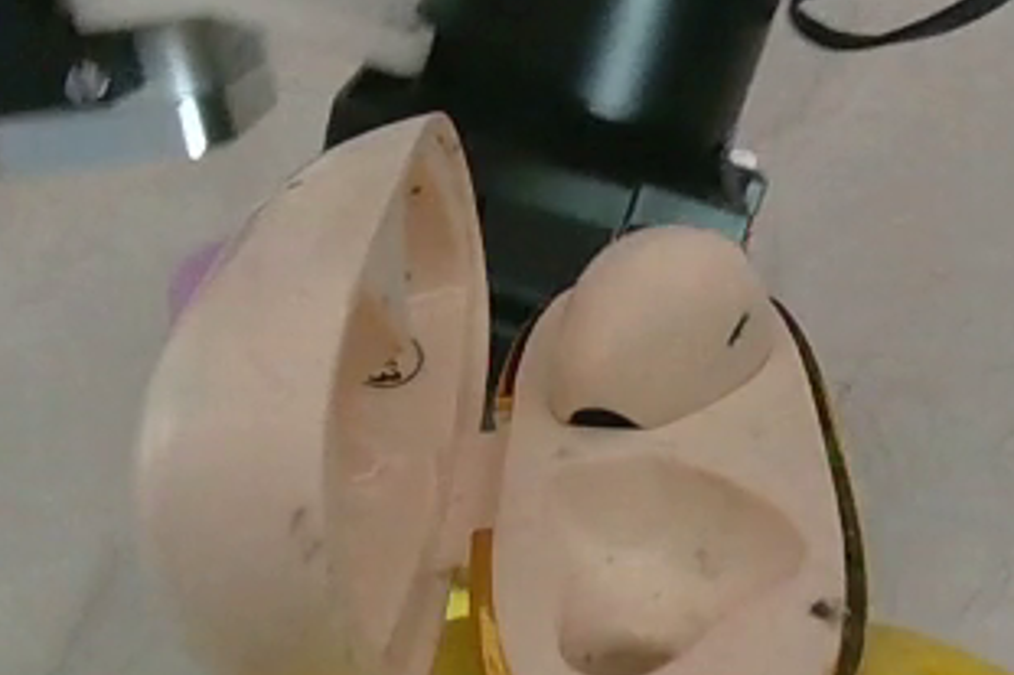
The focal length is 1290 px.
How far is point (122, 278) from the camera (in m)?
0.405
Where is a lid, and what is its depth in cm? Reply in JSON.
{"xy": [314, 458], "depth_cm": 6.2}
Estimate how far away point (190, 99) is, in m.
0.196
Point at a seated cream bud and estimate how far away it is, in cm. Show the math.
Location: (670, 317)
Edges: (549, 380), (756, 277)
Size in pixels = sqrt((756 - 549)**2 + (380 - 277)**2) = 231 px
True size ~ 1.6 cm
Depth = focal length * true size / size in pixels = 1290 * 1.6 / 231 = 8.9 cm
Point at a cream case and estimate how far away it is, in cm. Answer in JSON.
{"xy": [647, 529], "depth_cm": 7.7}
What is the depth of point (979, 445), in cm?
34.1
